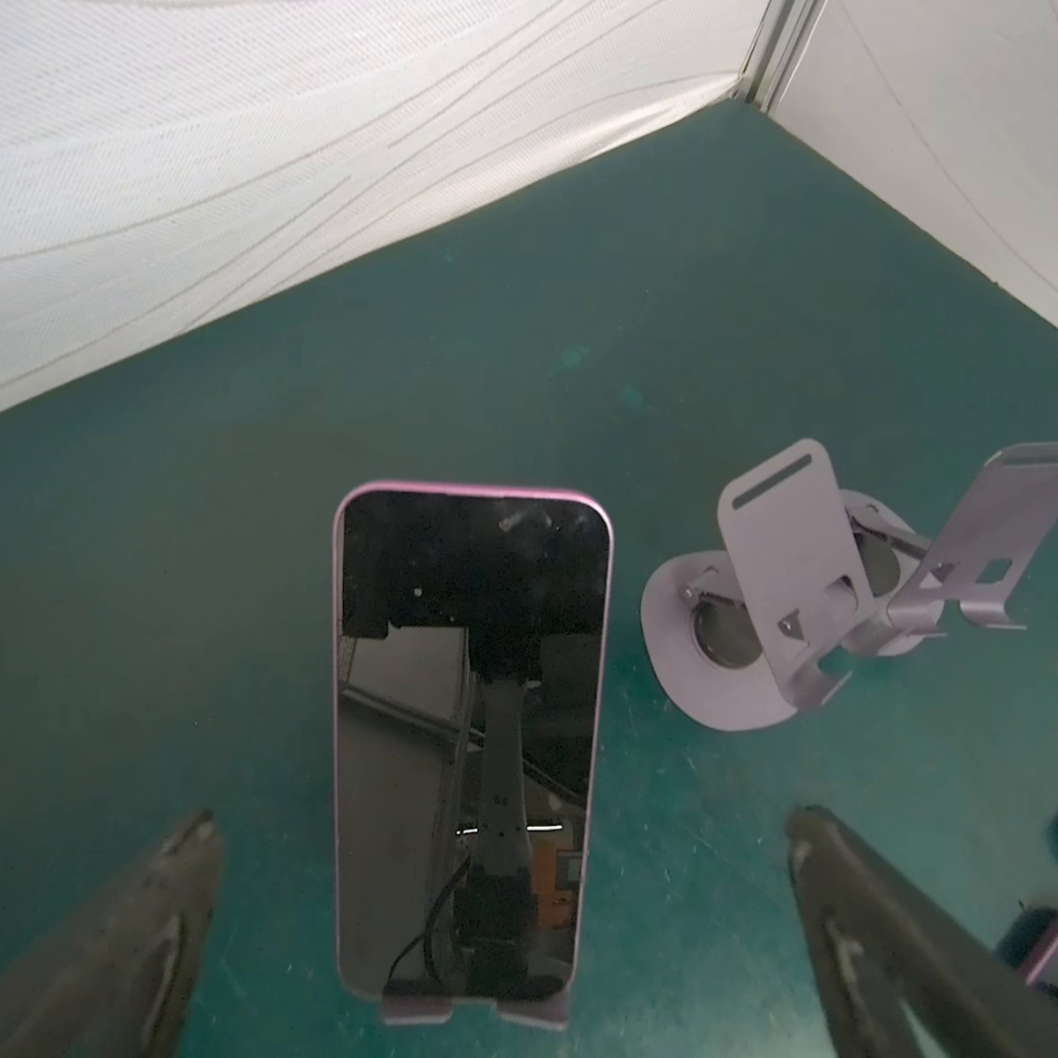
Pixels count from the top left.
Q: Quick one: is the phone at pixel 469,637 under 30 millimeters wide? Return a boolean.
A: False
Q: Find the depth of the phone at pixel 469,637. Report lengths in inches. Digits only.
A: 6.0
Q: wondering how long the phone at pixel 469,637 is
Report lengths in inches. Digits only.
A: 5.7
